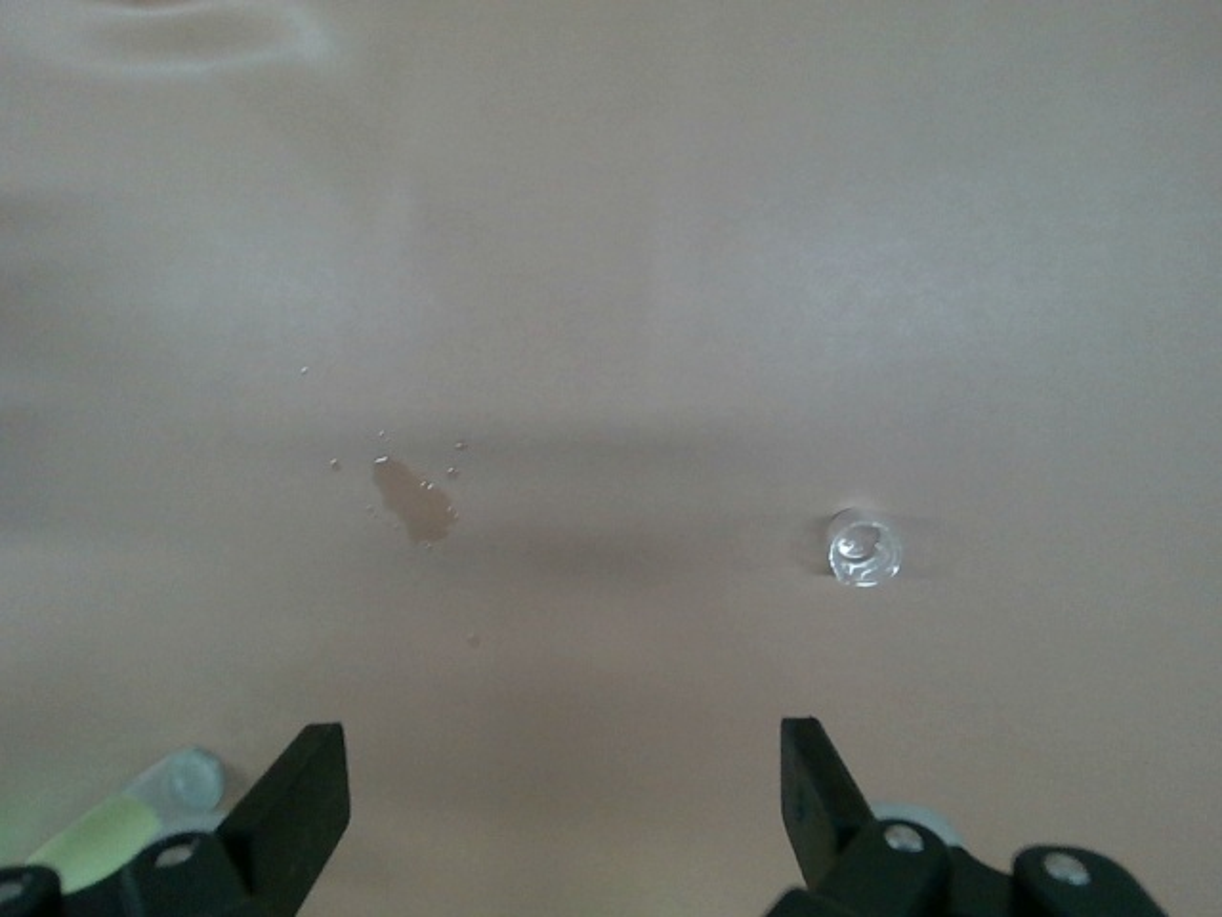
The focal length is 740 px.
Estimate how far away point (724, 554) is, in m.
0.618
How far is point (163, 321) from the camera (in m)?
0.683
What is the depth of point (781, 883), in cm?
65.5
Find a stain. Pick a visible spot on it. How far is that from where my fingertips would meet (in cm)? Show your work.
Where the fingertips would meet: at (566, 731), depth ≈ 16.4 cm
Stain: at (413, 497), depth ≈ 66.3 cm
Ahead = object depth - fingertip depth = 66.3 - 16.4 = 49.9 cm
Right of the fingertips ≈ -17.0 cm
Down from the fingertips ≈ -2.8 cm
Total distance = sqrt(ahead^2 + right^2 + down^2) = sqrt(49.9^2 + (-17.0)^2 + (-2.8)^2) = 52.8 cm
